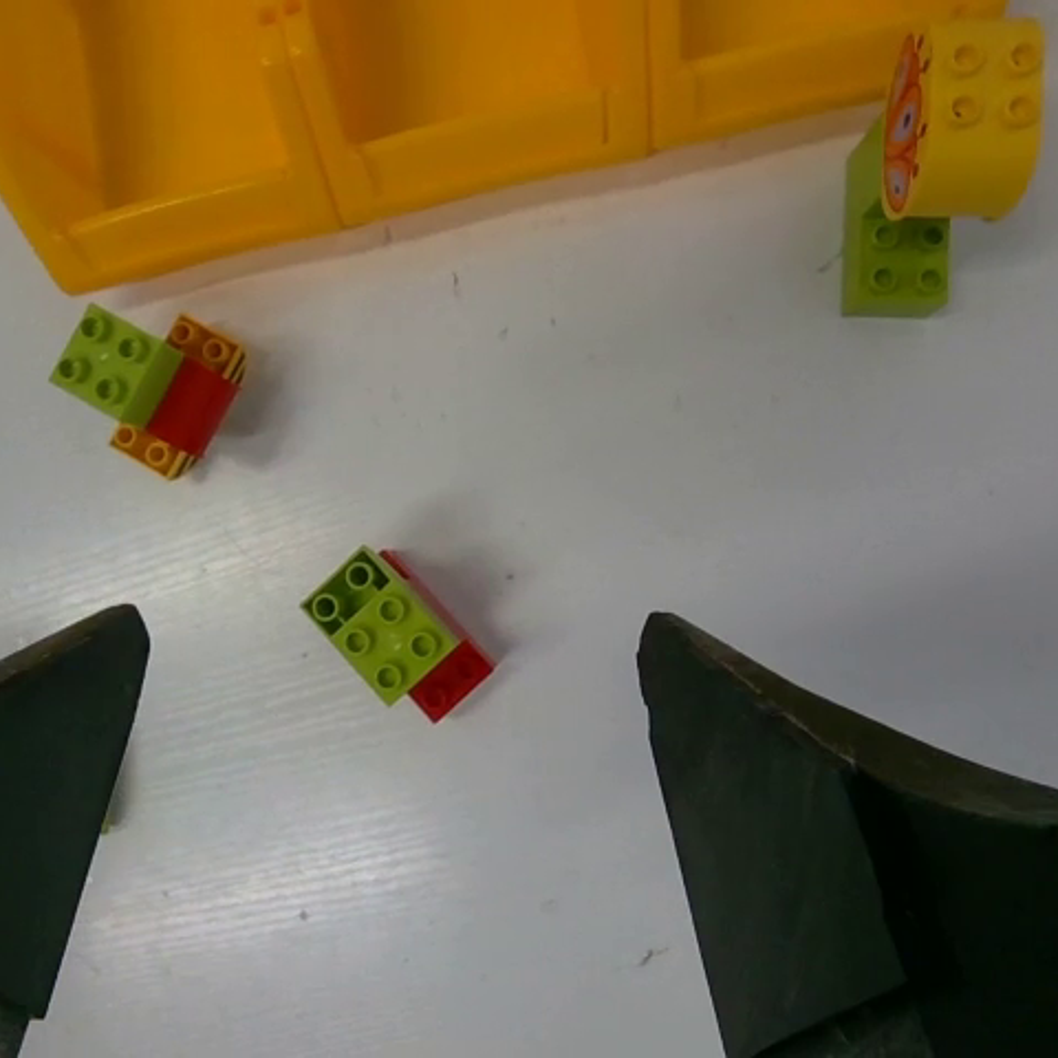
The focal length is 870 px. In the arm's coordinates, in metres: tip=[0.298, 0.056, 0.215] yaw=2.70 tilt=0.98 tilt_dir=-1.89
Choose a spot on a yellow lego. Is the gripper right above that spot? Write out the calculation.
Yellow lego: pixel (966, 82)
Going straight down, the gripper lands at: (503, 615)
Gap right in the image ~ 0.148 m
Gap up in the image ~ 0.161 m
Image right, in the arm's axes = (cos(yaw), sin(yaw)) = (cos(2.70), sin(2.70)) = (-0.904, 0.427)
Image up, in the arm's axes = (-sin(yaw), cos(yaw)) = (-0.427, -0.904)
Move = gap right * image right + gap up * image up = 0.148 * (-0.904, 0.427) + 0.161 * (-0.427, -0.904) = (-0.203, -0.082) m
New position = tip + move = (0.298, 0.056) + (-0.203, -0.082) = (0.095, -0.026) m
Length of the move = sqrt((-0.203)**2 + (-0.082)**2) = 0.219 m
Lined up (within 0.02 m)? 0.219 >= 0.02, so no
